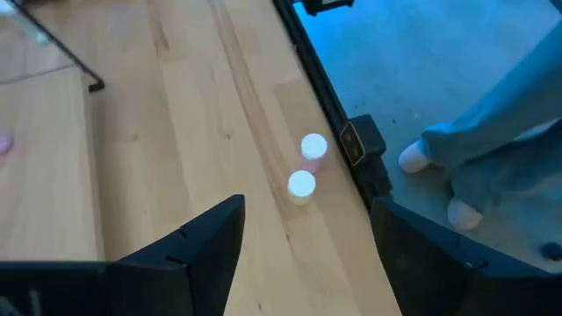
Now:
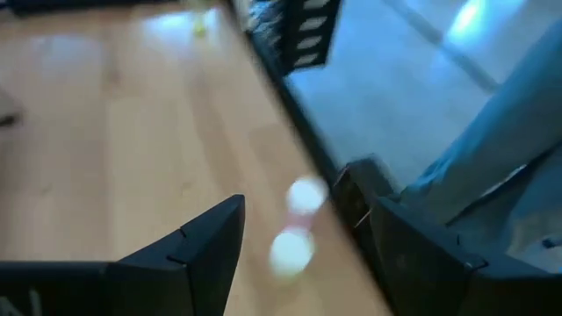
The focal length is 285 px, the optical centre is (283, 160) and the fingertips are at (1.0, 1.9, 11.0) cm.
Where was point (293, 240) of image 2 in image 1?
[306, 176]
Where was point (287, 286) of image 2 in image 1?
[301, 205]
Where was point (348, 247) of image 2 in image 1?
[348, 178]
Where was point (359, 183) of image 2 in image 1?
[358, 135]
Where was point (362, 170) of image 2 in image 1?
[360, 126]
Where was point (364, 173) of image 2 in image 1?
[361, 128]
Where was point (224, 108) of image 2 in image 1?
[253, 65]
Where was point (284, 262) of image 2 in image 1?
[297, 193]
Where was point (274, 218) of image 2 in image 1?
[293, 158]
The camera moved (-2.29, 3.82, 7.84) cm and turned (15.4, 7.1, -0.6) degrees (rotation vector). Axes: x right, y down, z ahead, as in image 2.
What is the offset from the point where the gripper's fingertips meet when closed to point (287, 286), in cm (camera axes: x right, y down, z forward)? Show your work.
In image 1: (301, 205)
Lens distortion: small
Without the rotation = (301, 205) rotated by (-15.4, -7.1, 0.6) degrees = (265, 289)
Disparity in x = 265 - 287 = -22 px
Pixels from centre = 265 - 283 = -18 px
Depth = (focal length * move right - pixels from centre * move ahead) / disparity = (285 * (-2.29) - (-18) * 7.84) / (-22) = (-652.65 - (-141.12)) / (-22) = -511.53 / (-22) = 23.3 cm
Right of the camera = (x - centre x) * depth / focal length = (287 - 283) * 23.3 / 285 = 0.3 cm
Down from the camera = (y - centre y) * depth / focal length = (286 - 160) * 23.3 / 285 = 10.3 cm
From the fingertips = (right, down, depth) - fingertips = (0.3, 10.3, 23.3) - (1.0, 1.9, 11.0) = (-0.7, 8.4, 12.3) cm
Between the fingers? no
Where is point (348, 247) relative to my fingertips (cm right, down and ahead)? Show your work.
In image 1: (348, 178)
Lens distortion: small
Without the rotation = (348, 178) rotated by (-15.4, -7.1, 0.6) degrees = (313, 258)
Disparity in x = 313 - 348 = -35 px
Pixels from centre = 313 - 283 = 30 px
Depth = (focal length * move right - pixels from centre * move ahead) / disparity = (285 * (-2.29) - 30 * 7.84) / (-35) = (-652.65 - 235.2) / (-35) = -887.85 / (-35) = 25.4 cm
Right of the camera = (x - centre x) * depth / focal length = (348 - 283) * 25.4 / 285 = 5.8 cm
Down from the camera = (y - centre y) * depth / focal length = (247 - 160) * 25.4 / 285 = 7.8 cm
From the fingertips = (right, down, depth) - fingertips = (5.8, 7.8, 25.4) - (1.0, 1.9, 11.0) = (4.8, 5.9, 14.4) cm
Between the fingers? no
